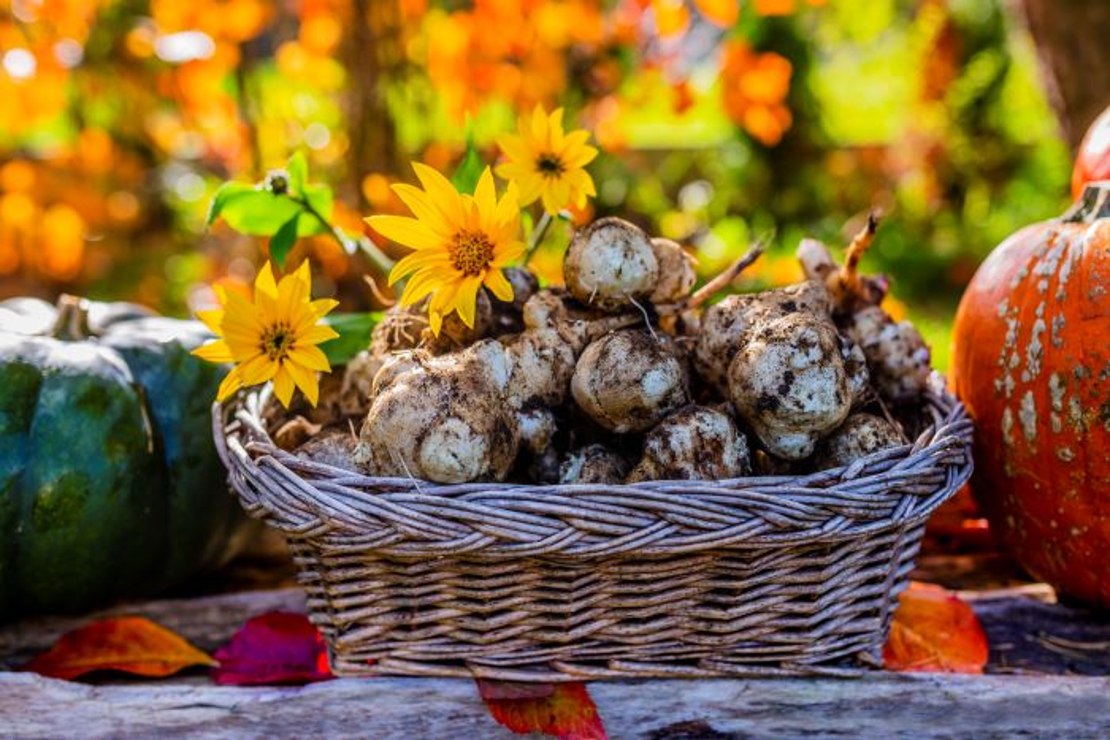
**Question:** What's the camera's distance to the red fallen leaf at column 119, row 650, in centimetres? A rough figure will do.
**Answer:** 94 cm

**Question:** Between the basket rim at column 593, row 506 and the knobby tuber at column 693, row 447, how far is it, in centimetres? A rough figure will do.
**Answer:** 6 cm

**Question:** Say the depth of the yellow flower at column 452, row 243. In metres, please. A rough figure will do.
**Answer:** 0.83 m

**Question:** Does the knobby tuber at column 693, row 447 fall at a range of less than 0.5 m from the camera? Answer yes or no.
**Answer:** no

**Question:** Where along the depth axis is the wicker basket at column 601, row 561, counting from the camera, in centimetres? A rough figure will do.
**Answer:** 79 cm

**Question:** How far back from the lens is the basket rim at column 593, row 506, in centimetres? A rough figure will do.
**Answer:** 77 cm

